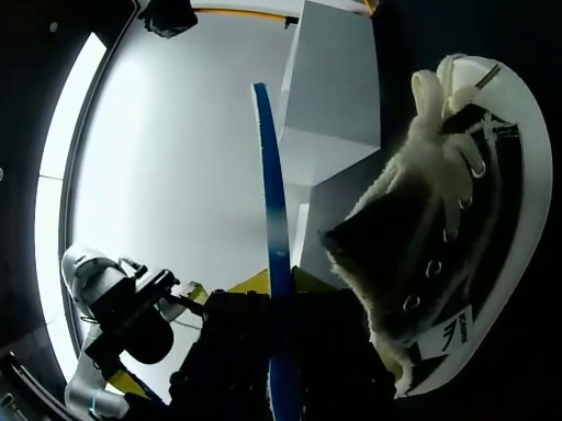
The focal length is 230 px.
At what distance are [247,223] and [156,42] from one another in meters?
1.795

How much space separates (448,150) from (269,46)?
75.27 inches

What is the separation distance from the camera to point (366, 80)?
0.300 metres

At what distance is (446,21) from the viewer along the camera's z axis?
13.3 cm

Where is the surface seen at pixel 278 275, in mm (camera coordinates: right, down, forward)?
(-1, 27, 93)

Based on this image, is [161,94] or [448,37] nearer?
[448,37]

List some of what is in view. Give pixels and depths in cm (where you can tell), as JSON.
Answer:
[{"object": "insole", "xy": [273, 245]}, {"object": "shoe", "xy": [459, 245], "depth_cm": 8.2}]

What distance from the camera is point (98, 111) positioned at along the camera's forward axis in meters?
1.404

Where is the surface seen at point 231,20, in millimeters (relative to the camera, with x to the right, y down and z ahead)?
(-447, -1625, 1466)

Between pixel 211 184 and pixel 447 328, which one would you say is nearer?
pixel 447 328

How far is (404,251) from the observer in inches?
3.54

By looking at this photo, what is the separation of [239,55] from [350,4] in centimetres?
112.3

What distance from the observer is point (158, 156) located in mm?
1479

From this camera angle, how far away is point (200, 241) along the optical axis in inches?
60.18

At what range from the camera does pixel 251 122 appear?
1533mm

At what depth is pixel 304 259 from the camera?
0.657 metres

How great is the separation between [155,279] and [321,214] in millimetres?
422

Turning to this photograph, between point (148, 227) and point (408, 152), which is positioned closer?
point (408, 152)
